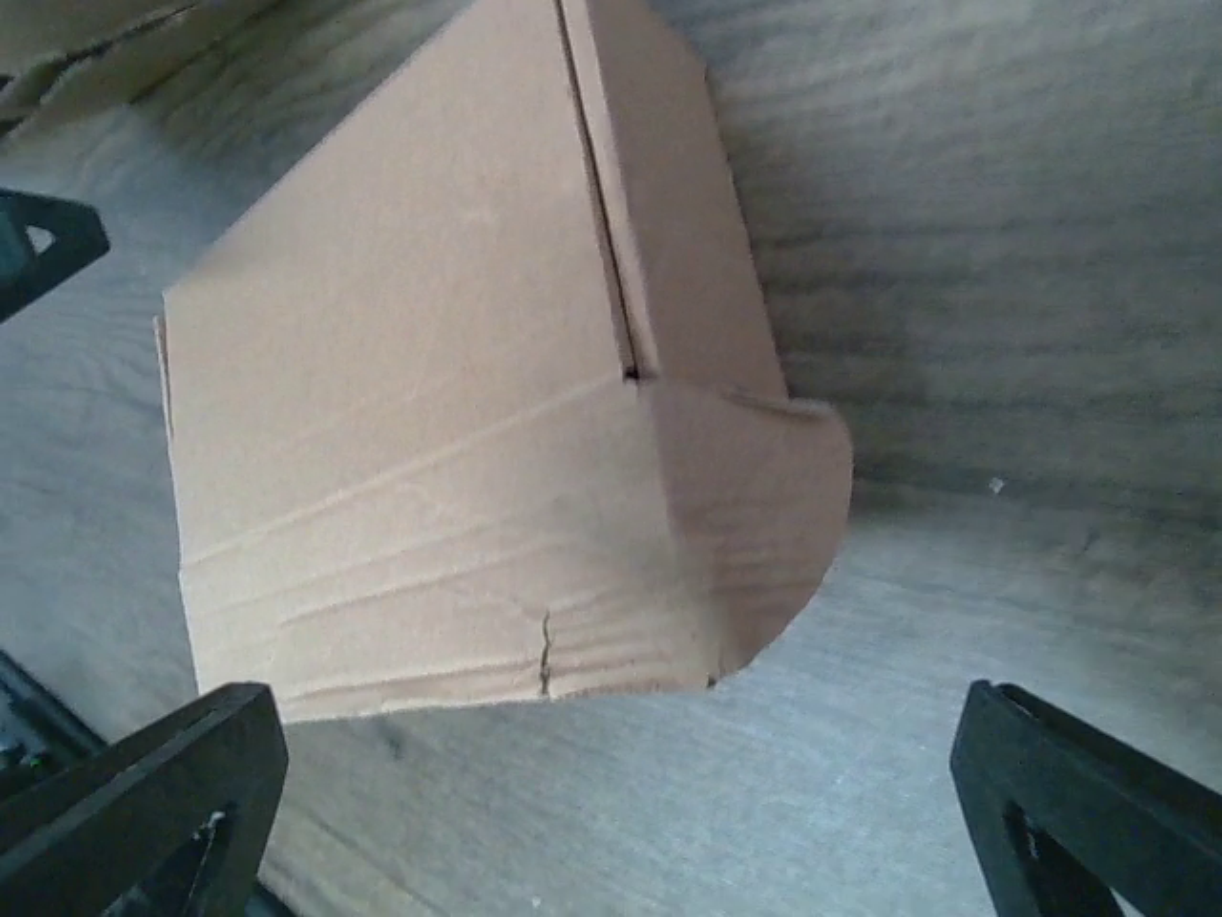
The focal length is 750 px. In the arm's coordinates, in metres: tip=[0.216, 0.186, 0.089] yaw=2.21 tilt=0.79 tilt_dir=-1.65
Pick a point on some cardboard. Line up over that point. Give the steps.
Cardboard: at (493, 457)
Going straight down, the gripper lands at: (711, 689)
Error right in the picture ≈ -0.047 m
Error up in the picture ≈ 0.037 m
Picture right, in the arm's axes = (cos(yaw), sin(yaw)) = (cos(2.21), sin(2.21)) = (-0.597, 0.803)
Picture up, in the arm's axes = (-sin(yaw), cos(yaw)) = (-0.803, -0.597)
Move = error right * picture right + error up * picture up = -0.047 * (-0.597, 0.803) + 0.037 * (-0.803, -0.597) = (-0.002, -0.060) m
Goal = tip + move = (0.216, 0.186) + (-0.002, -0.060) = (0.214, 0.126) m
Length of the move = sqrt((-0.002)^2 + (-0.060)^2) = 0.060 m
Lined up before moving (within 0.02 m)? 0.060 >= 0.02, so no
